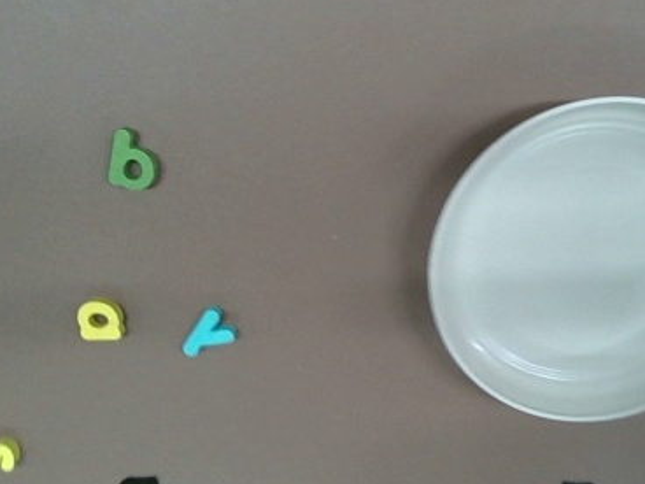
point (207,293) depth (from camera) (centimetres):
42.5
point (637,78) distance from lens (centimetres):
36.0
point (554,298) z-depth (centimetres):
40.0
point (319,232) depth from viewpoint (centimetres):
40.6
point (319,232) ↔ point (242,156) distance (centimetres):
6.2
